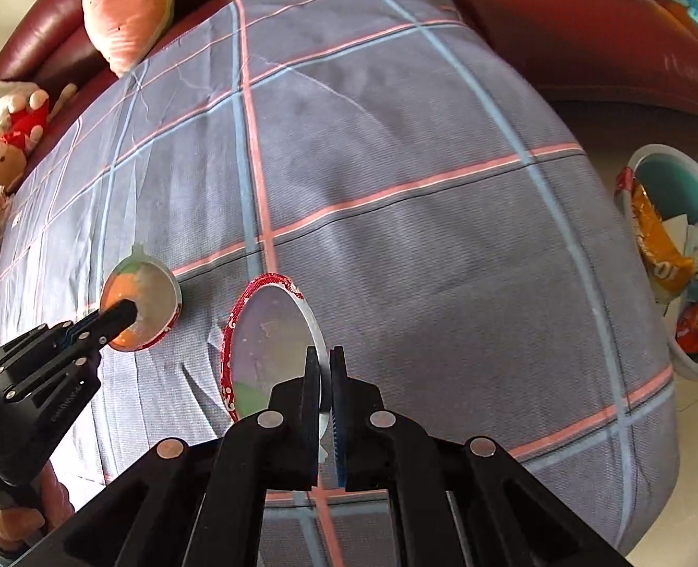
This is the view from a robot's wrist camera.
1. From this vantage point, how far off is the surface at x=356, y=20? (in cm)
23 cm
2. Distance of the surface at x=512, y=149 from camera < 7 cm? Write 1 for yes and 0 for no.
0
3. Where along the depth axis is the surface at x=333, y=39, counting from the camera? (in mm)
230 mm
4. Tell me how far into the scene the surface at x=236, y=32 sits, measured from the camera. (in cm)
29 cm
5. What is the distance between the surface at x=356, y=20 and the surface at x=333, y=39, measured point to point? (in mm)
38 mm
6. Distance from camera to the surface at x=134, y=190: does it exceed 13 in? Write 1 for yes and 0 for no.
0
